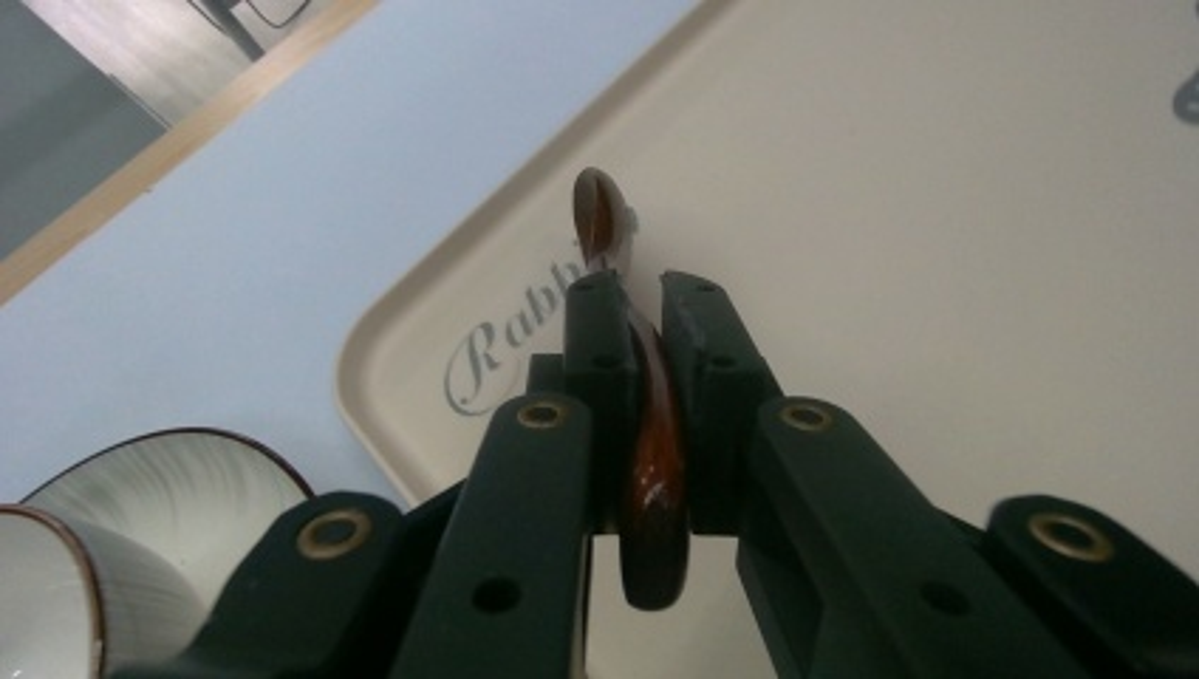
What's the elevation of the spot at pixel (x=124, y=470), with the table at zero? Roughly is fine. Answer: It's 1 in up.
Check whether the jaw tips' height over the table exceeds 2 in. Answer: Yes.
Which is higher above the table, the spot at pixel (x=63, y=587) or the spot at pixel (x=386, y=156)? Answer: It's the spot at pixel (x=63, y=587).
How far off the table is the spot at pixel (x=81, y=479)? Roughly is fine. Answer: Its height is 1 in.
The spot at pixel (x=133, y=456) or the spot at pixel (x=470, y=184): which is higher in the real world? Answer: It's the spot at pixel (x=133, y=456).
